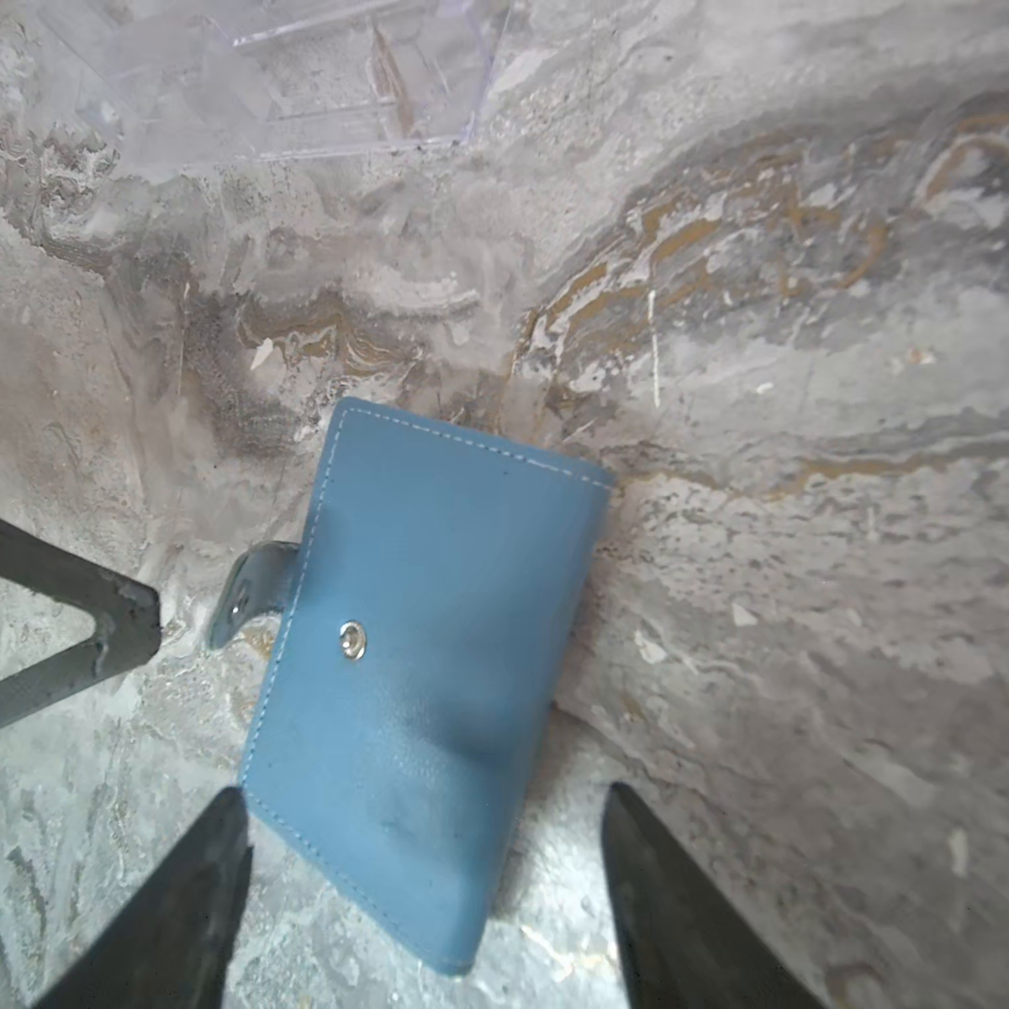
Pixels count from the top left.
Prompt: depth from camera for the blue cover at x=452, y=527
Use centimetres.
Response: 12.4

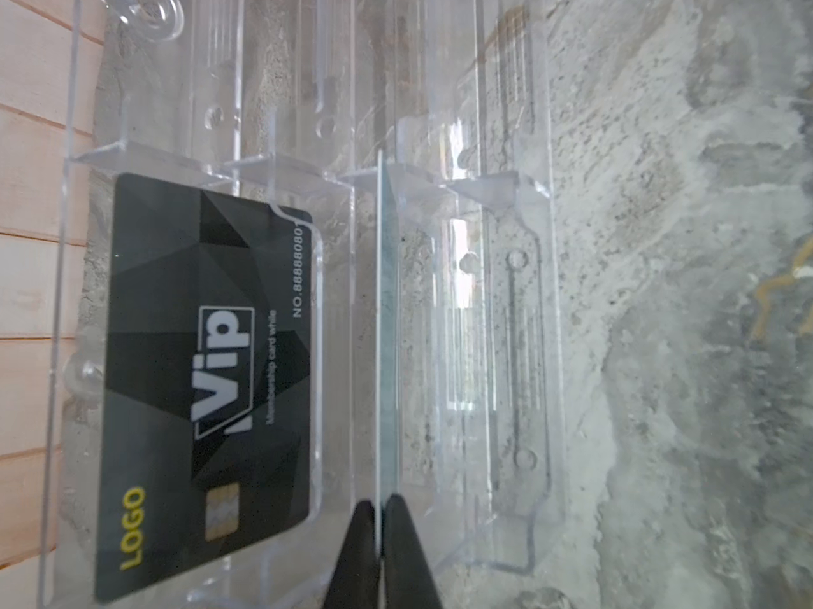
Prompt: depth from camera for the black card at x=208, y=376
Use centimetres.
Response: 11.2

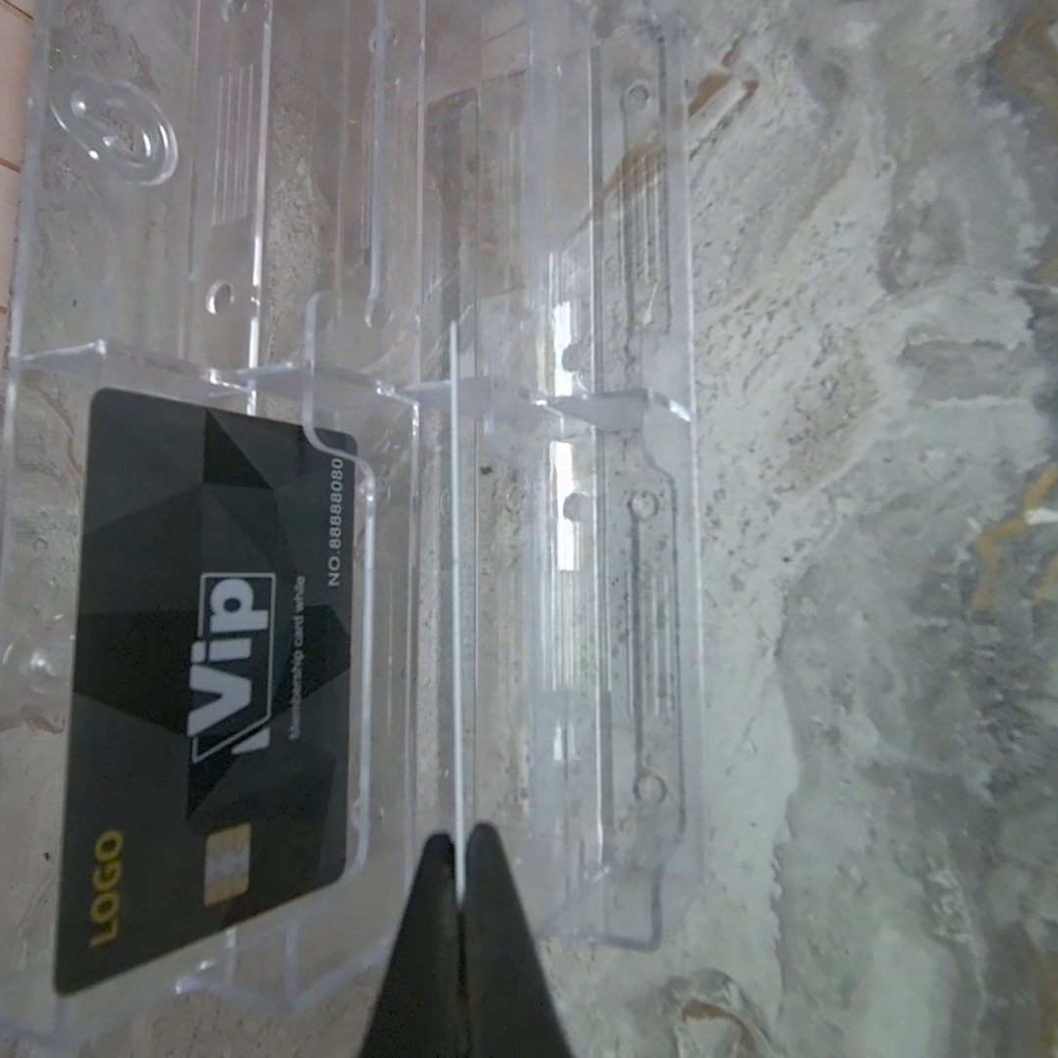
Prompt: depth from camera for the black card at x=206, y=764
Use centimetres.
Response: 12.0

